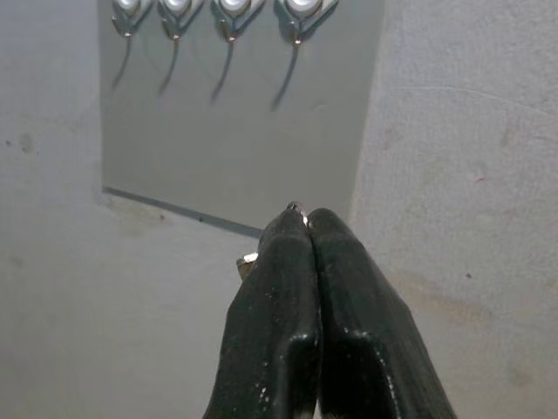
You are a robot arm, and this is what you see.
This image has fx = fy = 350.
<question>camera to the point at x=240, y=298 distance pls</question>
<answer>Somewhere near 7 cm.</answer>
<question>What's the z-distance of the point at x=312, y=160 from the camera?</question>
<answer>That's 30 cm.</answer>
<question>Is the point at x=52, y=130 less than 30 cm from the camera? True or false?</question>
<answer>False</answer>
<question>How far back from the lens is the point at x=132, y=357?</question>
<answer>The camera is 47 cm from the point at x=132, y=357.</answer>
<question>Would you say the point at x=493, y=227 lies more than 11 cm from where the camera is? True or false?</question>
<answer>True</answer>
